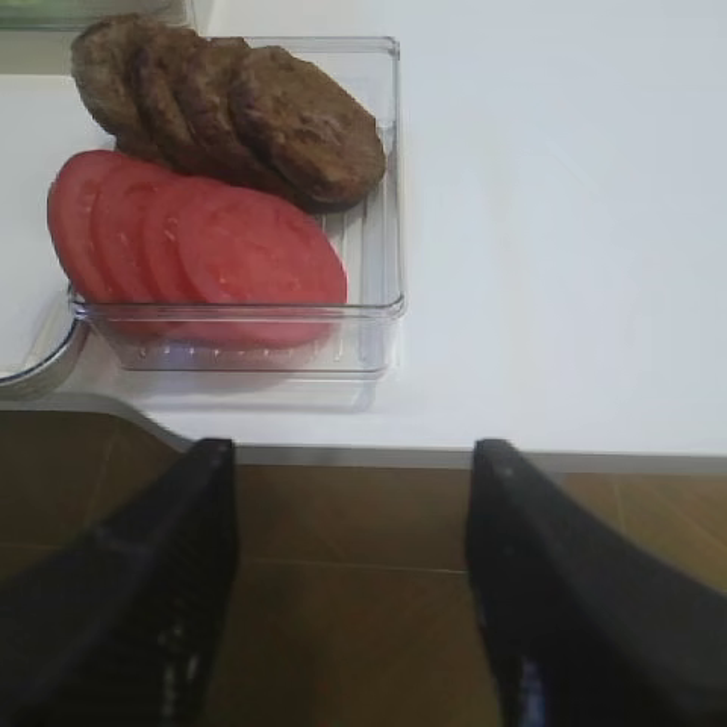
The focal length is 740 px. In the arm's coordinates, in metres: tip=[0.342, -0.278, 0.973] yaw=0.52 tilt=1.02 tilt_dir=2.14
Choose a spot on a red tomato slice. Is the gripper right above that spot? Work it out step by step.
Red tomato slice: pixel (127, 190)
Going straight down, the gripper lands at: (383, 695)
Error right in the image ~ -0.103 m
Error up in the image ~ 0.186 m
Image right, in the arm's axes = (cos(yaw), sin(yaw)) = (cos(0.52), sin(0.52)) = (0.868, 0.497)
Image up, in the arm's axes = (-sin(yaw), cos(yaw)) = (-0.497, 0.868)
Move = error right * image right + error up * image up = -0.103 * (0.868, 0.497) + 0.186 * (-0.497, 0.868) = (-0.182, 0.110) m
New position = tip + move = (0.342, -0.278) + (-0.182, 0.110) = (0.160, -0.168) m
Distance to move = sqrt((-0.182)**2 + 0.110**2) = 0.213 m
Lined up (within 0.02 m)? 0.213 >= 0.02, so no
